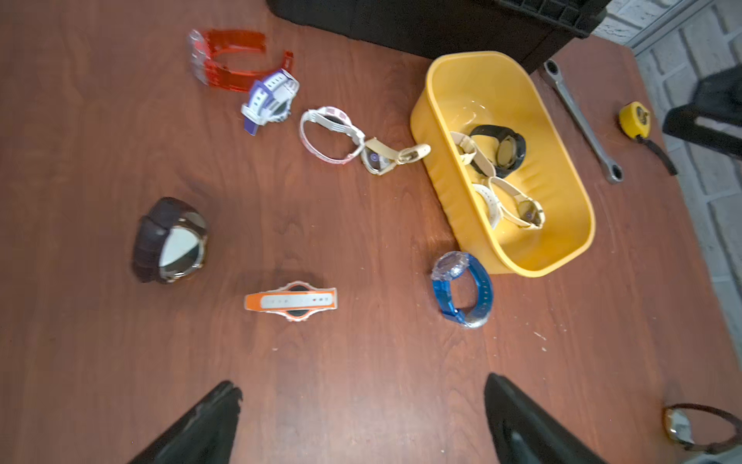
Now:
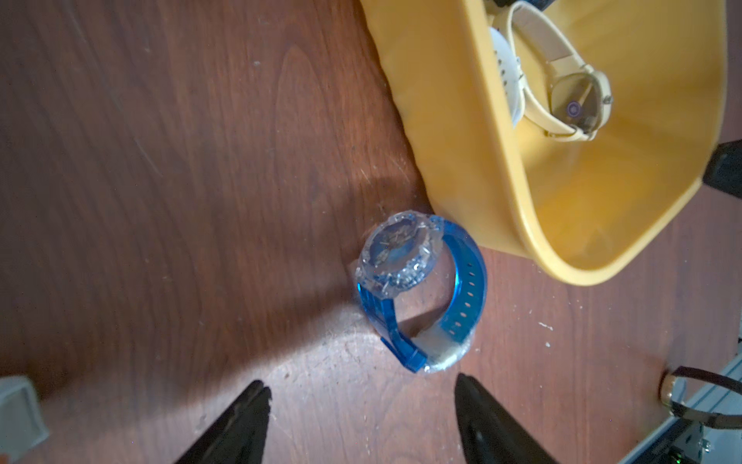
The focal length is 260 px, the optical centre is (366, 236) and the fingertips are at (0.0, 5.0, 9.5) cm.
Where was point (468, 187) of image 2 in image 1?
[478, 241]
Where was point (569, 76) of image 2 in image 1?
[523, 202]
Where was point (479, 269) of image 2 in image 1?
[488, 280]
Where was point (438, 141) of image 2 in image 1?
[463, 225]
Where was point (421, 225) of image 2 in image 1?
[458, 254]
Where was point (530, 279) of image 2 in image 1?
[523, 303]
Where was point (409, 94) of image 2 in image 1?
[451, 208]
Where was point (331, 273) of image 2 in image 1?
[419, 277]
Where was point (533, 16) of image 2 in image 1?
[499, 180]
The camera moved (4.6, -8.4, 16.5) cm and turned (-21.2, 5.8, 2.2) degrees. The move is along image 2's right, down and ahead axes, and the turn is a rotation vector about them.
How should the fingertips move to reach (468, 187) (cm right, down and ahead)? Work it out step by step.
Match in image 1: (478, 241)
Lens distortion: small, but non-square pixels can throw off triangulation
Estimated depth ~ 11.5 cm
Right of the camera ~ 4.5 cm
Down from the camera ~ -2.0 cm
From the fingertips = (right, down, depth) - fingertips = (4.5, -2.0, 11.5) - (0.0, 5.0, 9.5) = (4.5, -7.0, 2.0) cm
Would closing now pinch that exact spot? no
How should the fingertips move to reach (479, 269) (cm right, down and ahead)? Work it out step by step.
Match in image 1: (488, 280)
Lens distortion: small
Corrected for the turn = (488, 280) rotated by (21.2, -5.8, -2.2) degrees = (458, 179)
Disparity in y = 179 - 269 = -90 px
Pixels from centre = 179 - 236 = -57 px
Depth = (focal length * move down - pixels from centre * move ahead) / disparity = (260 * (-8.4) - (-57) * 16.5) / (-90) = (-2184 - (-940.5)) / (-90) = -1243.5 / (-90) = 13.8 cm
Right of the camera = (x - centre x) * depth / focal length = (479 - 366) * 13.8 / 260 = 6.0 cm
Down from the camera = (y - centre y) * depth / focal length = (269 - 236) * 13.8 / 260 = 1.8 cm
From the fingertips = (right, down, depth) - fingertips = (6.0, 1.8, 13.8) - (0.0, 5.0, 9.5) = (6.0, -3.2, 4.3) cm
Would closing now pinch that exact spot? no
